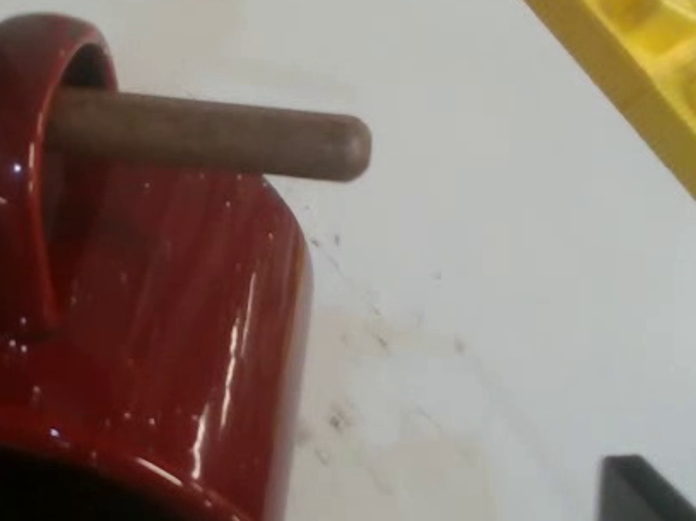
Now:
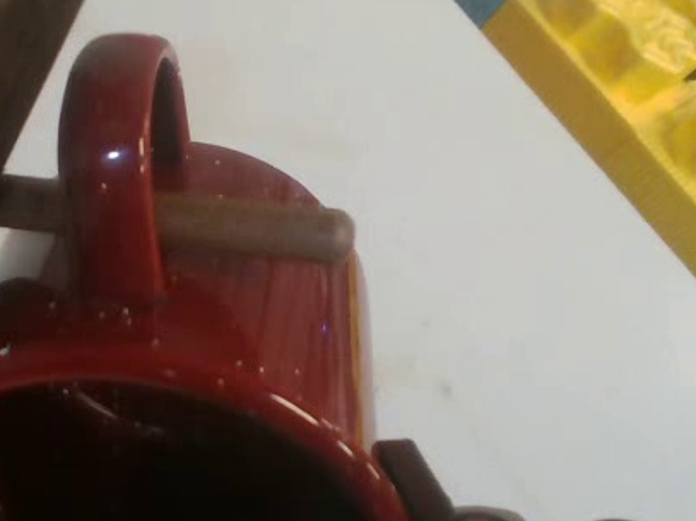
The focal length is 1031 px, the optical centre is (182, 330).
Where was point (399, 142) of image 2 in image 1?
[412, 80]
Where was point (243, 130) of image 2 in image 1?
[245, 63]
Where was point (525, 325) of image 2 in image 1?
[544, 276]
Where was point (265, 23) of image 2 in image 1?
out of view
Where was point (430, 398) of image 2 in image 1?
[441, 353]
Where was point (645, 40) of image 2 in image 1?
out of view
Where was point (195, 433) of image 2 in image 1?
hidden
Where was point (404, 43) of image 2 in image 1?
out of view
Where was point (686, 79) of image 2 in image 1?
out of view
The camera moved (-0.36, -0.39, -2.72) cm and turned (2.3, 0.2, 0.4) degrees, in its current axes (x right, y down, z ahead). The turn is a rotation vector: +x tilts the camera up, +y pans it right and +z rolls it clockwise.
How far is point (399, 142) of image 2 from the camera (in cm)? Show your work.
Same point in image 1: (412, 80)
Lens distortion: small
With the camera's turn undone = (412, 80) rotated by (-2.3, -0.2, -0.4) degrees = (405, 122)
Shift in y = 122 - 142 = -20 px
Pixels from centre = 122 - 330 = -208 px
Depth = (focal length * move down - pixels from centre * move ahead) / shift = (1031 * (-0.39) - (-208) * (-2.72)) / (-20) = (-402.09 - 565.76) / (-20) = -967.85 / (-20) = 48.4 cm
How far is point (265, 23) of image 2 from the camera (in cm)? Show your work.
Same point in image 1: out of view, so can't triangulate
Depth: about 49.7 cm
